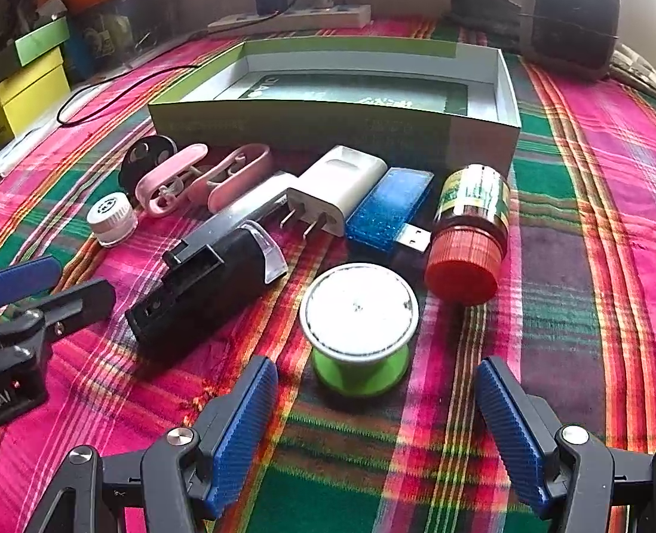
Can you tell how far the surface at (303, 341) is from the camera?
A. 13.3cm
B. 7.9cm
A.
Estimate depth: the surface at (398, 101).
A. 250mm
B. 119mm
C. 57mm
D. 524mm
A.
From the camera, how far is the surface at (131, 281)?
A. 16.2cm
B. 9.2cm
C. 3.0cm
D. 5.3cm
A.
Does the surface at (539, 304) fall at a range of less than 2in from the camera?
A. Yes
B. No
B.
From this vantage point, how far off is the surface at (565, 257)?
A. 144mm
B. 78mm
A.
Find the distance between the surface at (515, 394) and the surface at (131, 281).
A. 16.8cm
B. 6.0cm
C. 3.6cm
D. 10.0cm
A.
